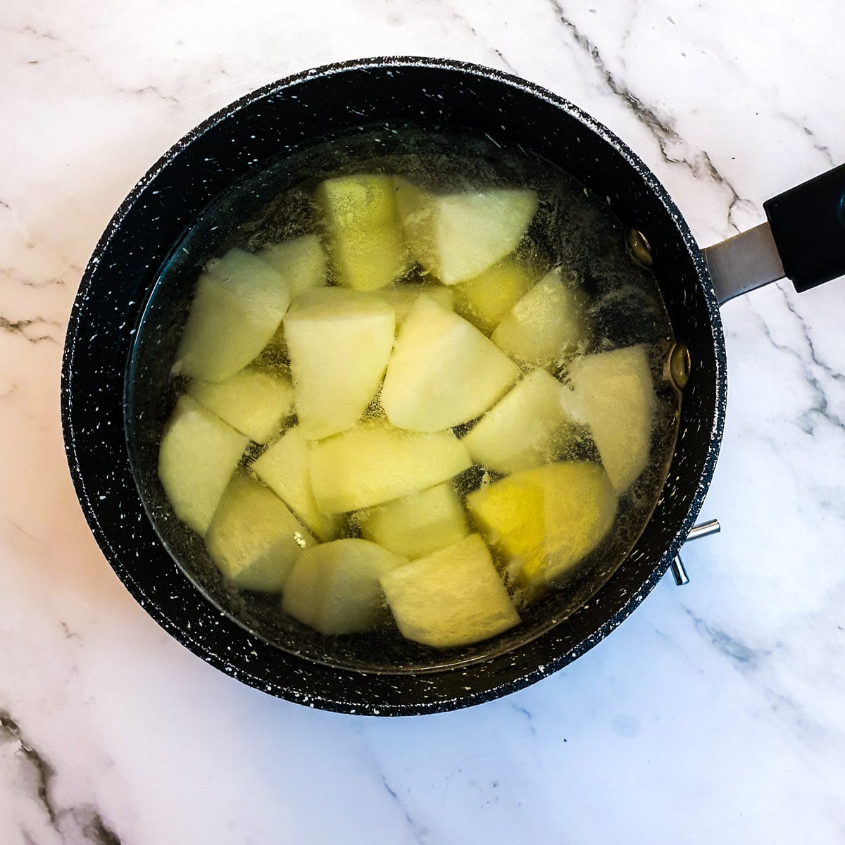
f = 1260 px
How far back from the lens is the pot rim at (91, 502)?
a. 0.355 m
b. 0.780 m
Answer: a
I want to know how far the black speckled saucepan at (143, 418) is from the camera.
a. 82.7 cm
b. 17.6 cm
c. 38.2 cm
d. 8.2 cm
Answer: c
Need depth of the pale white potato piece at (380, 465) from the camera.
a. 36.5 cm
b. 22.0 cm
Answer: a
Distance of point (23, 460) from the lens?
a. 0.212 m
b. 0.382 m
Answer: b
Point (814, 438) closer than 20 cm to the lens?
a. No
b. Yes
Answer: a
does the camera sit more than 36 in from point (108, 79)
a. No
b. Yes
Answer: a
